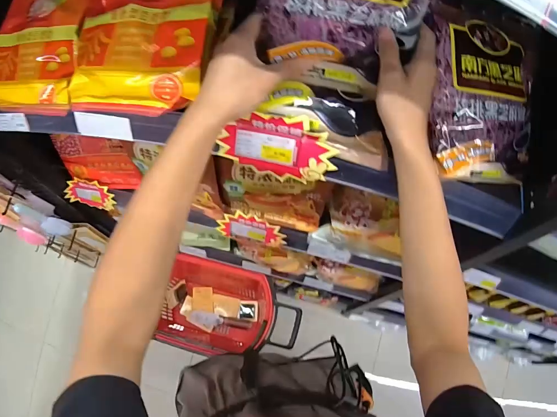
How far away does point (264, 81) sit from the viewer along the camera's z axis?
0.330 meters

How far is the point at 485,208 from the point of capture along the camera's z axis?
15.31 inches

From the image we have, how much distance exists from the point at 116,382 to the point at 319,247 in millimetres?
538

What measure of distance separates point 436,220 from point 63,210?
0.904 meters

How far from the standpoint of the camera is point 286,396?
42.6 centimetres

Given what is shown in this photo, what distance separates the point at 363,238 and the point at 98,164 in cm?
59.8

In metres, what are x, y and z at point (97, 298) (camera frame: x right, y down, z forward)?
(-0.161, 0.076, 0.267)

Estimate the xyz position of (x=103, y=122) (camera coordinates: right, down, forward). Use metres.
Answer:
(-0.244, -0.133, 0.436)

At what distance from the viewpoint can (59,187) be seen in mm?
727

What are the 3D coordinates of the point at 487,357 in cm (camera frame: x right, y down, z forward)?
(105.5, 67.0, 134.0)

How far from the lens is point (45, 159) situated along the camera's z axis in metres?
0.628

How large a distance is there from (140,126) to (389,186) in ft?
1.100

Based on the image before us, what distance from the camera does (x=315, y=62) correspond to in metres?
0.356

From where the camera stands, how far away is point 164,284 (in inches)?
12.03

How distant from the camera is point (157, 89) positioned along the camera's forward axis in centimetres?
39.2

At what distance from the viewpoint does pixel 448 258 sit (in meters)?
0.332

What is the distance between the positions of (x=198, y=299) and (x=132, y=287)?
3.870 feet
